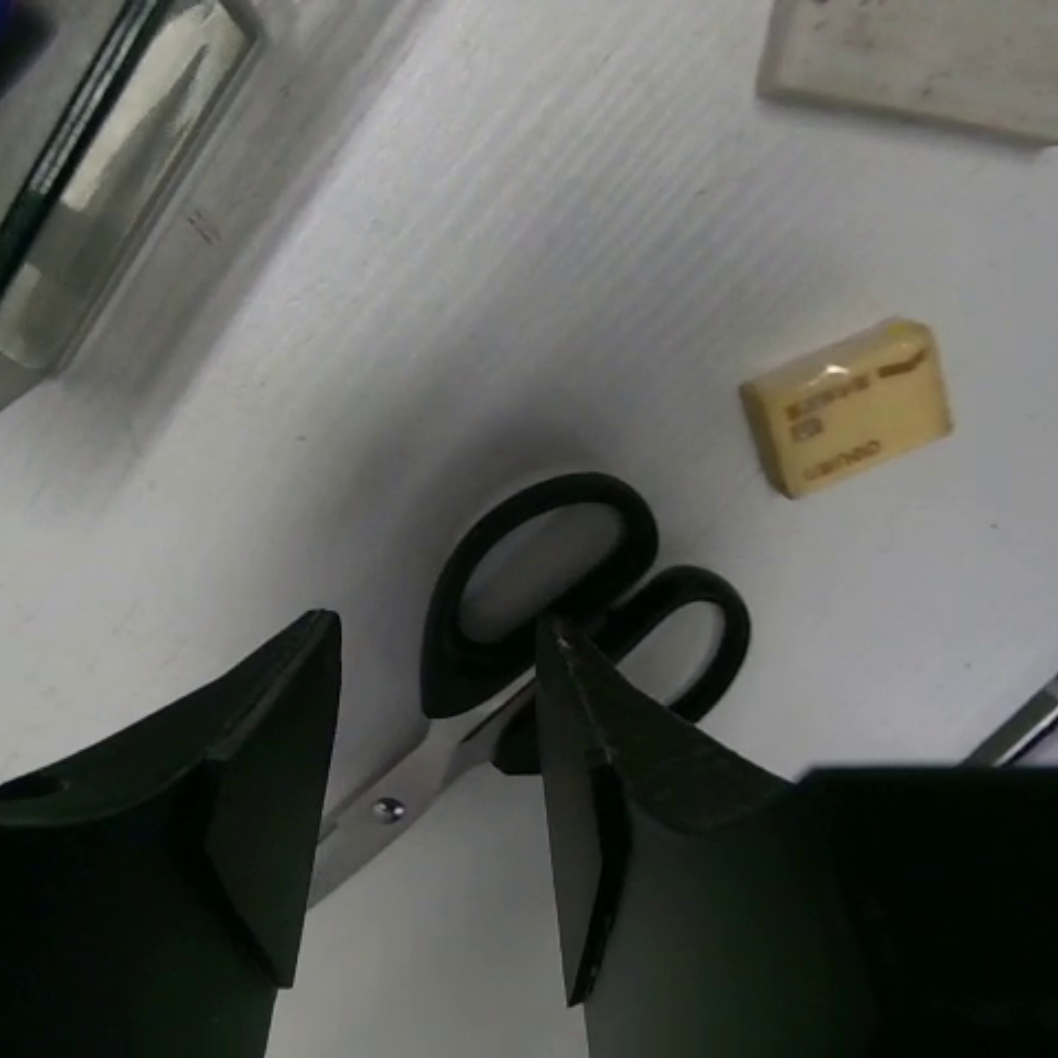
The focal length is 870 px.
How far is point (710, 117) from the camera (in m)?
0.145
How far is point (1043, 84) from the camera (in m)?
0.139
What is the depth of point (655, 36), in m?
0.140
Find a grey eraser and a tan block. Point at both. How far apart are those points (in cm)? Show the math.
Grey eraser: pixel (942, 56), depth ≈ 13.5 cm
Tan block: pixel (847, 406), depth ≈ 15.4 cm
Offset across the image ≈ 5.3 cm
Depth offset = 15.4 - 13.5 = 1.9 cm
Straight-line distance = √(offset across the image² + depth offset²) = √(5.3² + 1.9²) = 5.6 cm
